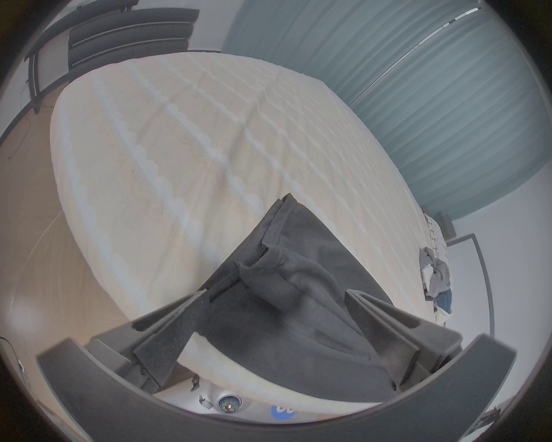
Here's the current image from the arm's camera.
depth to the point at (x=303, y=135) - 30cm
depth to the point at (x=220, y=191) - 16cm
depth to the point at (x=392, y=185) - 57cm
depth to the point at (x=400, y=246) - 38cm
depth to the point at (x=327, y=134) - 37cm
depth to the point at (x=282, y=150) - 24cm
